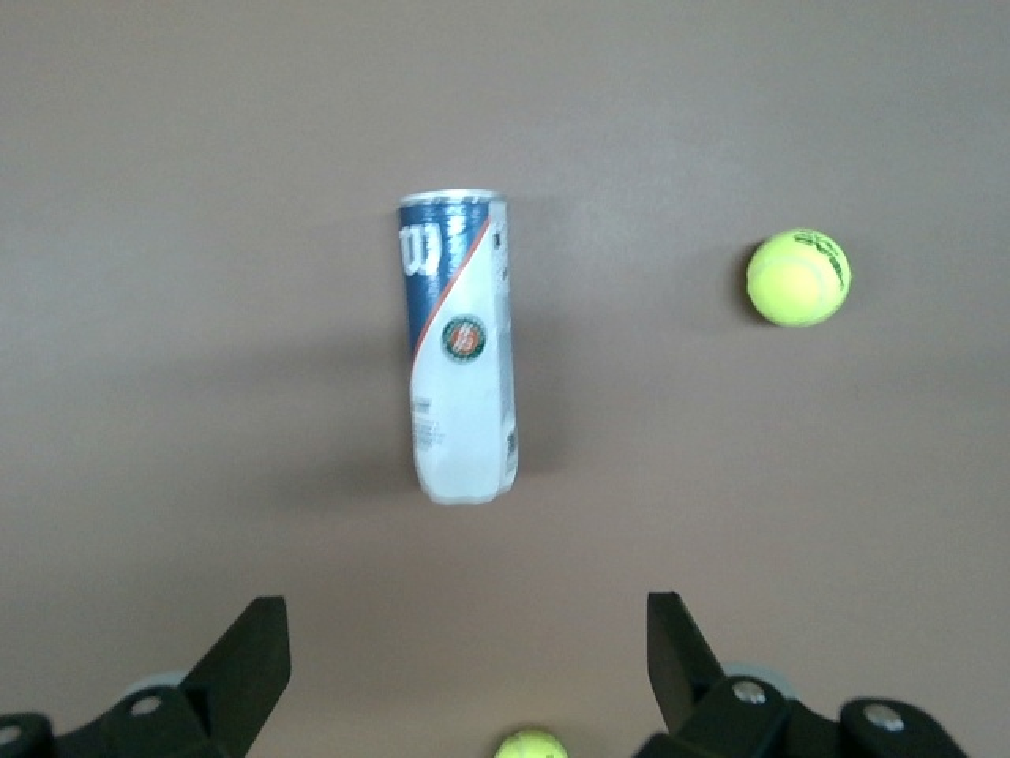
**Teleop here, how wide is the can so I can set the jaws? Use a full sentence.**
For the can, the width is 68 mm.

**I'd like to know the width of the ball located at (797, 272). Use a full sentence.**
Measured across, the ball located at (797, 272) comes to 66 mm.

